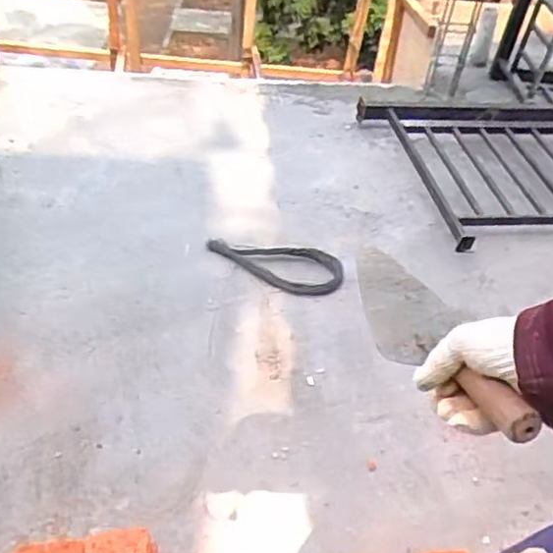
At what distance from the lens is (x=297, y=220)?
6.461ft

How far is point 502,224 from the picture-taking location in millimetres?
2015

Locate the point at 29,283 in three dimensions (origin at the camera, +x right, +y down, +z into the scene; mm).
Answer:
(-644, 18, 1665)

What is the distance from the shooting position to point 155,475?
4.241 ft

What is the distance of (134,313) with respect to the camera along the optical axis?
1.620 metres

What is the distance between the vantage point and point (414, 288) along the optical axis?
27.66 inches

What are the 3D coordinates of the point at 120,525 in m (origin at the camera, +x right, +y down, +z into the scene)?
(-0.298, 0.474, 1.224)

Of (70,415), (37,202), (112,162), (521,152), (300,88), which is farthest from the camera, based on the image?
(300,88)

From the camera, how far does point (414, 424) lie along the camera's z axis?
4.726 feet

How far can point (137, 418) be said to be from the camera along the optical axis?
4.601ft

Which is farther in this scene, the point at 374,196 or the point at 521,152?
the point at 521,152

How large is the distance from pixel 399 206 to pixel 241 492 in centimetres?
110.3

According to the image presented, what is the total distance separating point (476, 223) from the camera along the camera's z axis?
1.990 metres

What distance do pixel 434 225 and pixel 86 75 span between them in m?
1.469

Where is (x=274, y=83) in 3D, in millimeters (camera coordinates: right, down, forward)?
(-8, -813, 2674)

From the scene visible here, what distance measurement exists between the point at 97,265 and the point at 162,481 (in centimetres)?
68.4

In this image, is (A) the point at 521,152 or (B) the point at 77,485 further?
(A) the point at 521,152

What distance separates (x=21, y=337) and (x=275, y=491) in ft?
2.327

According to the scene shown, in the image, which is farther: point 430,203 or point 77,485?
point 430,203

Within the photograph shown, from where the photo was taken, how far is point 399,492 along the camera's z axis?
1326 millimetres

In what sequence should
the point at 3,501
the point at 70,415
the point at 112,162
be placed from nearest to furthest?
the point at 3,501
the point at 70,415
the point at 112,162

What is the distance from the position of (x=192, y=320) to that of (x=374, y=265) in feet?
3.150

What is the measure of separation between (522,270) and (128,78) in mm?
1682
